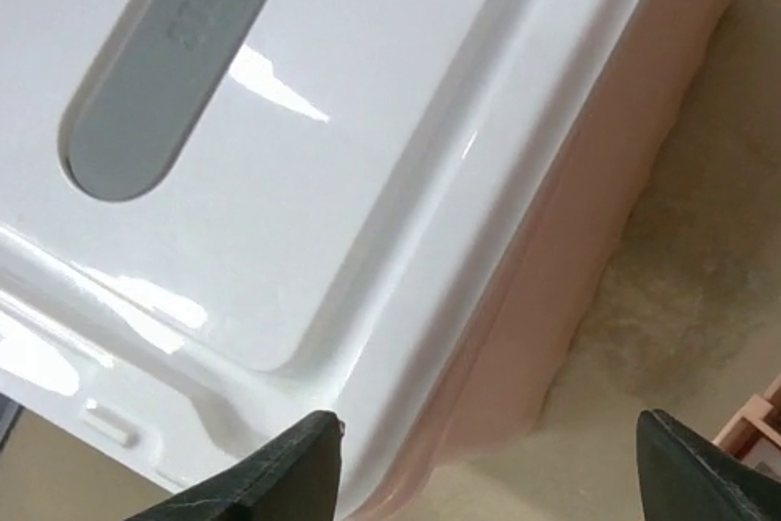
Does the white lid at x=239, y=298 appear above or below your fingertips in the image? Above.
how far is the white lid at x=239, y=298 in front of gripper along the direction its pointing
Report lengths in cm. 4.8 cm.
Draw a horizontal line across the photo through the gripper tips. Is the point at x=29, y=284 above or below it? Above.
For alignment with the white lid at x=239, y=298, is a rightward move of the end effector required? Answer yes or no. no
